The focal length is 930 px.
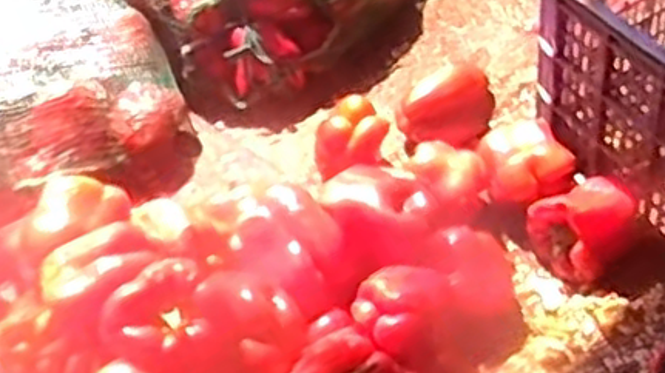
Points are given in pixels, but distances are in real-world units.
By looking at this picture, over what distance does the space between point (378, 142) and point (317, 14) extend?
0.240m

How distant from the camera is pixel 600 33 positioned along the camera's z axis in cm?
96.1

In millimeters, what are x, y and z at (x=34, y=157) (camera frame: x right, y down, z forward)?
(-354, -36, 1151)

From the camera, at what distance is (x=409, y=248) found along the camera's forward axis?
969 mm

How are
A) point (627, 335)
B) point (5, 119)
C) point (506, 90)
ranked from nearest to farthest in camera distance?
point (627, 335)
point (5, 119)
point (506, 90)

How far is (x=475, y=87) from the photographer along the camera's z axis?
1.234 metres

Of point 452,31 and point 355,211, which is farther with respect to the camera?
point 452,31

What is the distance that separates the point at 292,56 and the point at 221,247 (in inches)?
15.61

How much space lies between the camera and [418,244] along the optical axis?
3.200ft

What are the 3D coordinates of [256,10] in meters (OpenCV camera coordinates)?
(-0.102, -0.242, 1.276)

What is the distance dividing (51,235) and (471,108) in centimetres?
55.8

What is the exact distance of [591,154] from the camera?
3.672ft

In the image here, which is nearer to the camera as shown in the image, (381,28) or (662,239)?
(662,239)

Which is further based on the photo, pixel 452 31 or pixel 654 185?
pixel 452 31

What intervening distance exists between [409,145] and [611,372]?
0.387 metres

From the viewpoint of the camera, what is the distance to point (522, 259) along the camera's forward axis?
109.3 centimetres

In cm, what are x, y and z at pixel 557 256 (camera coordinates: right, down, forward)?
(26.2, 8.1, 106.9)

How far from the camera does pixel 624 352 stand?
1.001 meters

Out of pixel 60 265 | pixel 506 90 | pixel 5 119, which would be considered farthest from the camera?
pixel 506 90

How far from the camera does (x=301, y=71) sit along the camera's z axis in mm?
1293

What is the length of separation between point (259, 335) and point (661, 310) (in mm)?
477

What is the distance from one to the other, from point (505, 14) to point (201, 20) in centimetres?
47.8

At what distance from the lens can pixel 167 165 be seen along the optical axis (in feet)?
4.111
